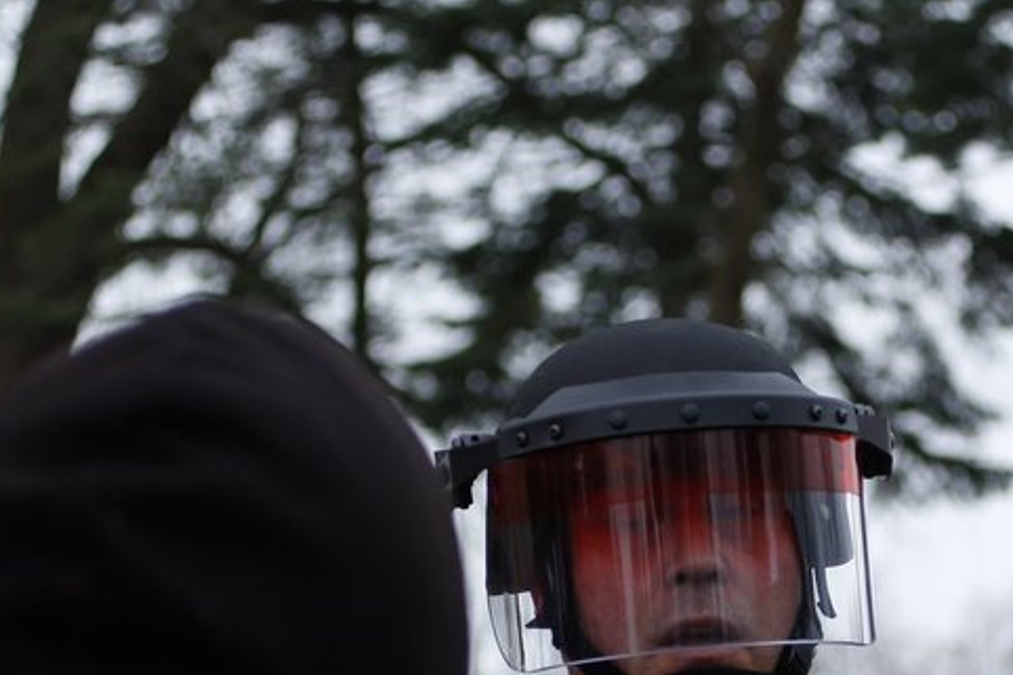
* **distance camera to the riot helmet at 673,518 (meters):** 3.18
